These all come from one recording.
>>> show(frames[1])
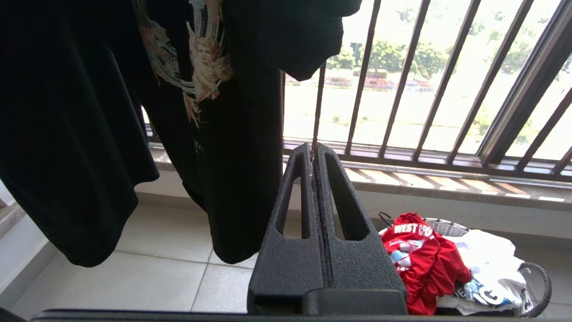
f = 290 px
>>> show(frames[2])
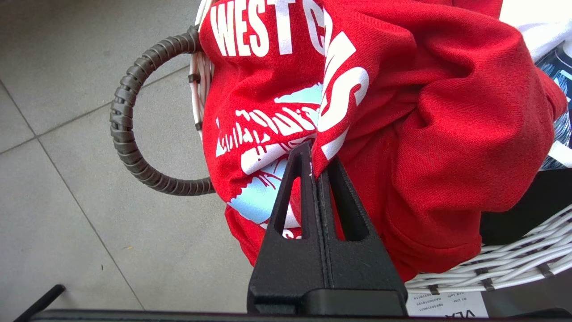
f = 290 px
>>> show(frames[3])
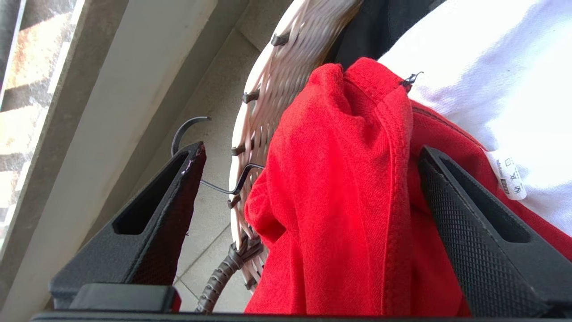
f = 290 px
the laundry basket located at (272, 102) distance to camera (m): 0.201
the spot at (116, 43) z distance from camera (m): 0.326
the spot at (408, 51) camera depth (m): 0.153
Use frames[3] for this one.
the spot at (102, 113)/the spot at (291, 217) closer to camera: spot at (291, 217)
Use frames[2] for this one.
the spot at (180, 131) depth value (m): 0.595
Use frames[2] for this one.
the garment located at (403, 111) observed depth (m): 0.135
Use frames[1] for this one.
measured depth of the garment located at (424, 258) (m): 0.650
